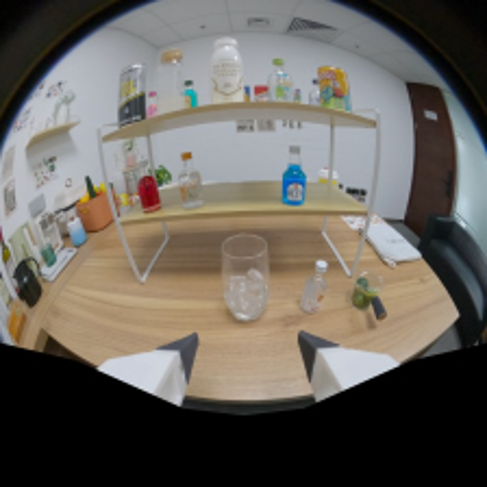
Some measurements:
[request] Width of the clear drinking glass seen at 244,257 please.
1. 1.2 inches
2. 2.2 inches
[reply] 2
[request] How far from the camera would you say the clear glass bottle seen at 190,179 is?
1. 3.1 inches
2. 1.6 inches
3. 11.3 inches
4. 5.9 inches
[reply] 3
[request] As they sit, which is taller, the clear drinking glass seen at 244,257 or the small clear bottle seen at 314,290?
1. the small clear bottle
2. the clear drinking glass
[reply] 2
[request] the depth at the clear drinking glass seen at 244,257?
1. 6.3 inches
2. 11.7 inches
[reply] 2
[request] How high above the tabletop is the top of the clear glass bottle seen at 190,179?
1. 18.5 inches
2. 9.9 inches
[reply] 2
